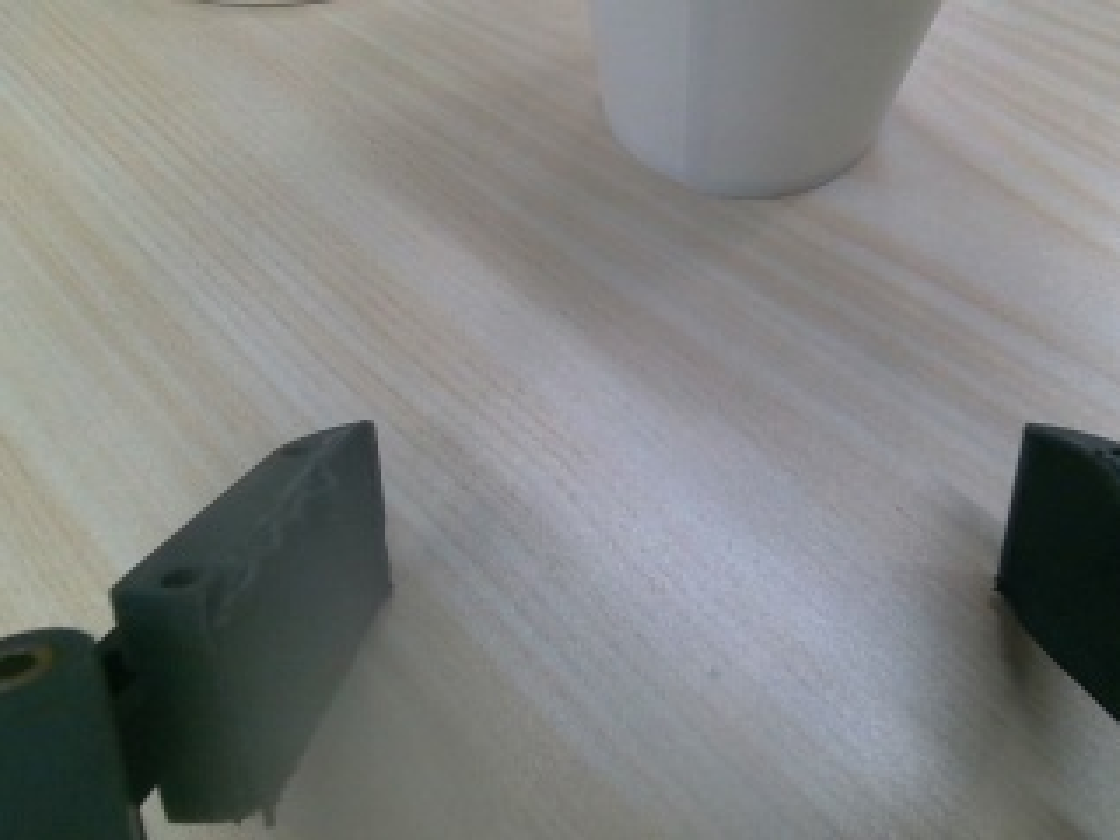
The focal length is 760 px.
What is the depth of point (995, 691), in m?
0.10
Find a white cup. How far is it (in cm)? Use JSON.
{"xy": [761, 89], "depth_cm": 12.1}
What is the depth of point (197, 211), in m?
0.14
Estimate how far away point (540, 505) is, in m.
0.11
